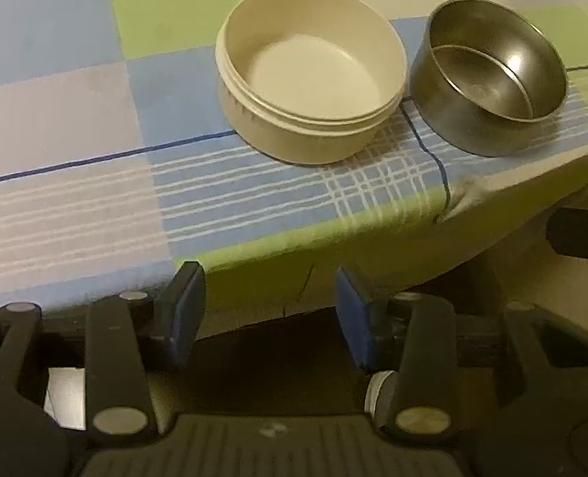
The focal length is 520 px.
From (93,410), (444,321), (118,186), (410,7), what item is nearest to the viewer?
(93,410)

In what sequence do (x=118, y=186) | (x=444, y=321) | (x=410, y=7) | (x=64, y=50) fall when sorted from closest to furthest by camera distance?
(x=444, y=321) → (x=118, y=186) → (x=64, y=50) → (x=410, y=7)

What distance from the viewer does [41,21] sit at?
0.32 meters

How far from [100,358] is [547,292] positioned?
3.195ft

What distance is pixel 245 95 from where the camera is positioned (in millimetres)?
273

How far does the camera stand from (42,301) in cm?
25.5

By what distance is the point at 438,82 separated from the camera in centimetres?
30.9

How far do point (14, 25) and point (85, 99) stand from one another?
9.7cm

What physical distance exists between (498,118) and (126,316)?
10.74 inches

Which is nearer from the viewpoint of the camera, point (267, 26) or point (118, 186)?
point (118, 186)

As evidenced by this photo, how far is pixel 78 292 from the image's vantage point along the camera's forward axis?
26.1 cm

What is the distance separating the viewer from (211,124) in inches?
12.37

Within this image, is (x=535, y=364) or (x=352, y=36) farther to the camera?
(x=352, y=36)

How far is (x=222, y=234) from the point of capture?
28.9 cm

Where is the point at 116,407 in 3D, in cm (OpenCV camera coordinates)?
(-2.4, 2.4, 6.7)

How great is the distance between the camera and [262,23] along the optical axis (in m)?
0.32

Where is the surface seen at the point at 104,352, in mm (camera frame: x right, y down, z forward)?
(-31, 20, 80)

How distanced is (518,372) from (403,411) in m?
0.02

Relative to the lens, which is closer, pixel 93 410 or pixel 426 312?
pixel 93 410

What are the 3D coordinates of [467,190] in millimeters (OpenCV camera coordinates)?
(116, -29, 331)

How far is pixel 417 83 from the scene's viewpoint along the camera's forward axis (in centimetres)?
33.3

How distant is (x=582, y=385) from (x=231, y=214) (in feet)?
0.80

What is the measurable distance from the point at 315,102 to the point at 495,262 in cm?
82.3
